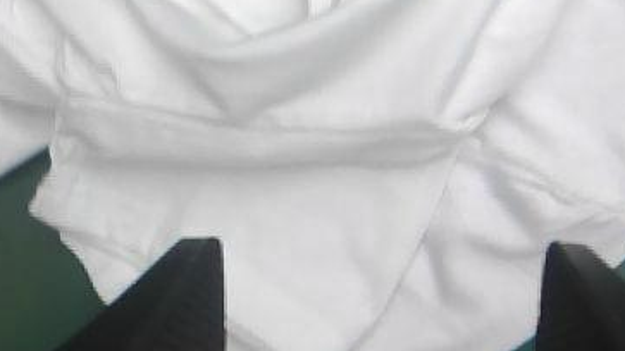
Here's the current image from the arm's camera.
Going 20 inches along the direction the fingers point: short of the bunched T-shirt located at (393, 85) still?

No

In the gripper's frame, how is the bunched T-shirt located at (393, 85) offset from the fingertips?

Right 0.3 inches, then down 2.6 inches, then forward 10.0 inches

